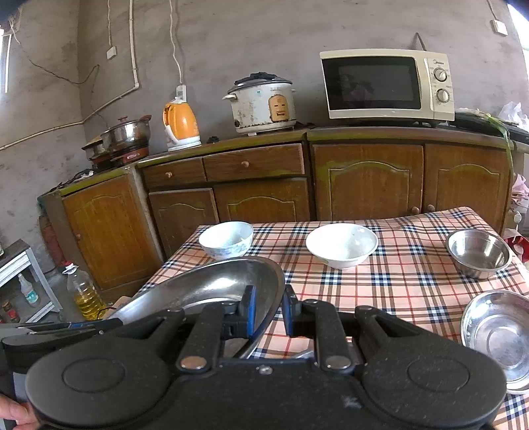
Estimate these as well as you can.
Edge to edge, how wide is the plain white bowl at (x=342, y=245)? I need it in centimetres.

15.1cm or so.

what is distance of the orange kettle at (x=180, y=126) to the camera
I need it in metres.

Its depth is about 0.998m.

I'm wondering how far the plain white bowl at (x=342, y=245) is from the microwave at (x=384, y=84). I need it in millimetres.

Estimated: 573mm.

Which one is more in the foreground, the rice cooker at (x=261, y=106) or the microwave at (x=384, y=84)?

The microwave, by the look of it.

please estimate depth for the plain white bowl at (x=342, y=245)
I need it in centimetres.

Depth: 54.7cm.

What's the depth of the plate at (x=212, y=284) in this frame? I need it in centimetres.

The camera is 21.7cm from the plate at (x=212, y=284).

